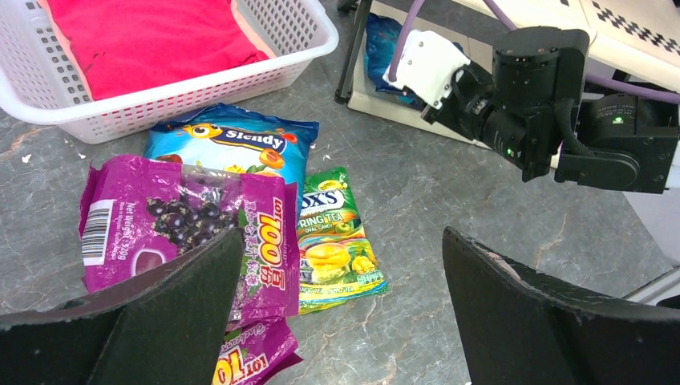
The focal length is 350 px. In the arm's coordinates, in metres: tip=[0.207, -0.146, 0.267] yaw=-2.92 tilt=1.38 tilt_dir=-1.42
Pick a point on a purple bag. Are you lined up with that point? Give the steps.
Purple bag: pixel (261, 345)
Where the gripper would land, going straight down: (280, 304)
Offset right in the image ≈ -0.008 m
Offset up in the image ≈ -0.028 m
Image right, in the arm's axes = (cos(yaw), sin(yaw)) = (cos(-2.92), sin(-2.92)) = (-0.976, -0.220)
Image up, in the arm's axes = (-sin(yaw), cos(yaw)) = (0.220, -0.976)
Move = offset right * image right + offset up * image up = -0.008 * (-0.976, -0.220) + (-0.028) * (0.220, -0.976) = (0.002, 0.029) m
Goal = tip + move = (0.207, -0.146) + (0.002, 0.029) = (0.209, -0.117) m
Length of the move = sqrt(0.002^2 + 0.029^2) = 0.029 m
Lined up (within 0.02 m)? 0.029 >= 0.02, so no
